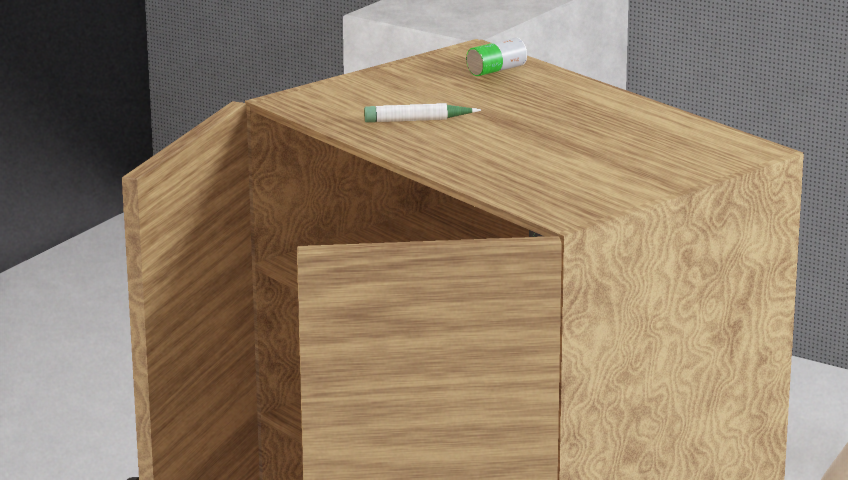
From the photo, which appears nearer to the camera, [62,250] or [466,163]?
[466,163]

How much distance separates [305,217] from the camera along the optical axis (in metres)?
2.19

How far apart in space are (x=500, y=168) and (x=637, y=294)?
0.515 ft

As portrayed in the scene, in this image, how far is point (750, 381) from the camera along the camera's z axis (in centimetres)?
203.0

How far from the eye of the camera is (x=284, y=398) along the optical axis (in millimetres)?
2240

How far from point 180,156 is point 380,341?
0.28 m

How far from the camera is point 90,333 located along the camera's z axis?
5357 millimetres

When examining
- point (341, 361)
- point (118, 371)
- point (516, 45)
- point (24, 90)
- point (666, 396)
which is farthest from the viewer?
point (24, 90)

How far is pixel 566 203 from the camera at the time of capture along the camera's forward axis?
6.200ft

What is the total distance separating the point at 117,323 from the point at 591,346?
361.4 cm

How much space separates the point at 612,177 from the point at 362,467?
30.8 centimetres

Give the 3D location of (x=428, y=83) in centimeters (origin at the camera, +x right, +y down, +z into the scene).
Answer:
(0.4, -13.9, 215.7)

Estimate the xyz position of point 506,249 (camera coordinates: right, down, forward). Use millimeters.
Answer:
(62, 7, 1815)

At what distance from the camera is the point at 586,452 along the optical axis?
1.92 meters

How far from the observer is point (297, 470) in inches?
89.69

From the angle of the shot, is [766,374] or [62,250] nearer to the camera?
[766,374]

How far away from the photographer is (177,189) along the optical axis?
201.2 cm
